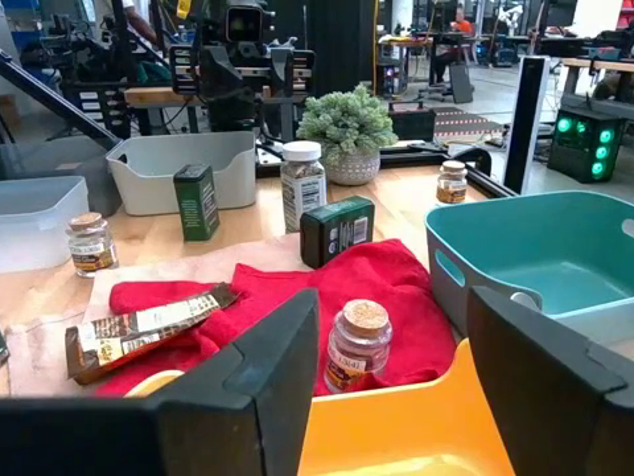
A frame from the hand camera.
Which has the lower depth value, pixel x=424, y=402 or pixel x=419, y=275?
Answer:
pixel x=424, y=402
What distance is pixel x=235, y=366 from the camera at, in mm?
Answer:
67
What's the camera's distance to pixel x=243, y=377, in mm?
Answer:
64
